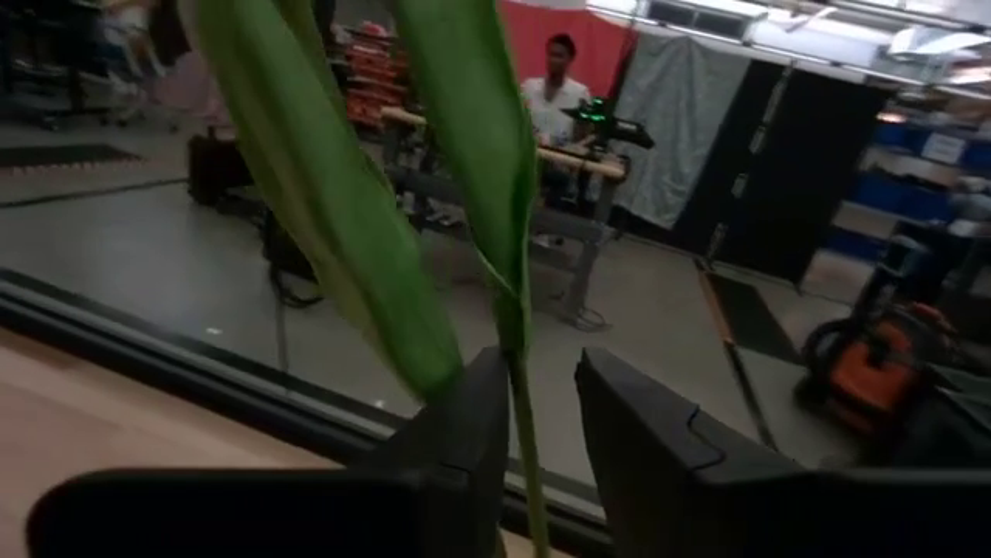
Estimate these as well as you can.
* **gripper-frame in-plane gripper move to the leaf located at (325, 191):** left by 4.1 cm, then up by 4.0 cm
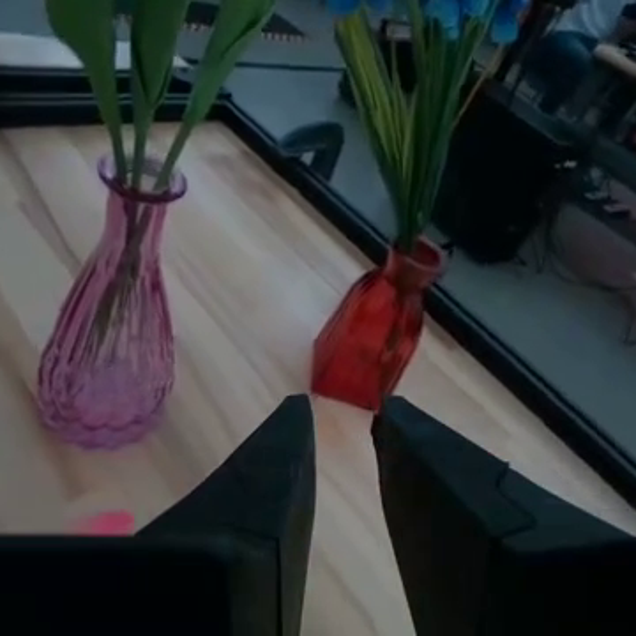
* **gripper-frame in-plane gripper move to the leaf located at (96, 27):** left by 6.8 cm, then up by 7.7 cm
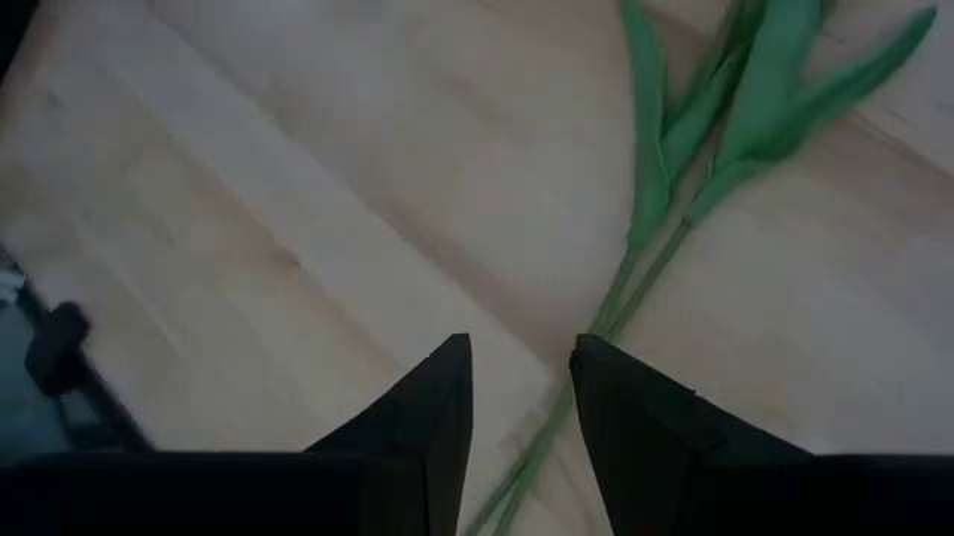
* **gripper-frame in-plane gripper move to the leaf located at (766, 91):** right by 9.1 cm, then up by 5.5 cm
